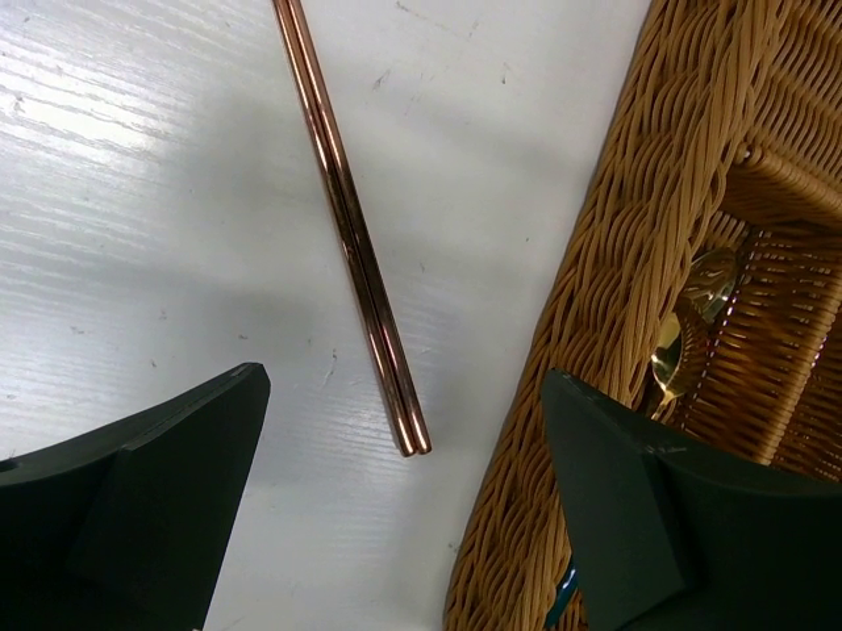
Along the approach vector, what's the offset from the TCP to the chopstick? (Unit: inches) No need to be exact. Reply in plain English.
2 inches.

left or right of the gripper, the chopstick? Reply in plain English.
Left, I think.

